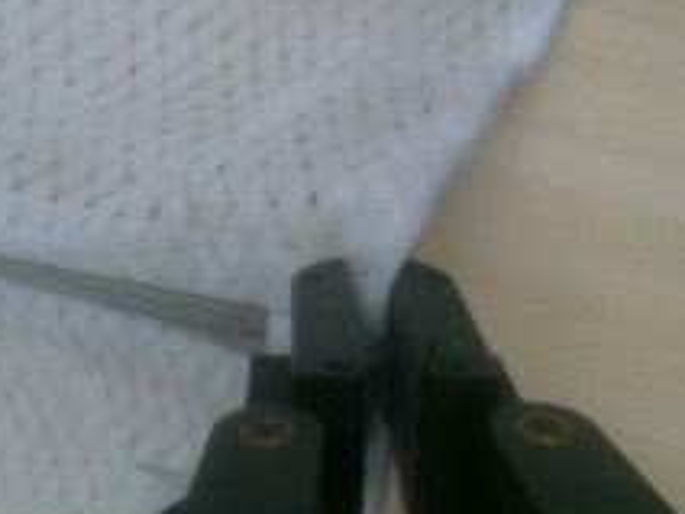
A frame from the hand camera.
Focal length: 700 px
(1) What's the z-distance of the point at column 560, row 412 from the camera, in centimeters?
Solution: About 7 centimeters.
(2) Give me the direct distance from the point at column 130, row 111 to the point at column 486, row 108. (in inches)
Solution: Roughly 3 inches in a straight line.
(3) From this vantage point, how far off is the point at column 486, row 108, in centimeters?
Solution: The depth is 14 centimeters.
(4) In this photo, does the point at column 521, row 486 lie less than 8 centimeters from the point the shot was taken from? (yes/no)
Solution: yes
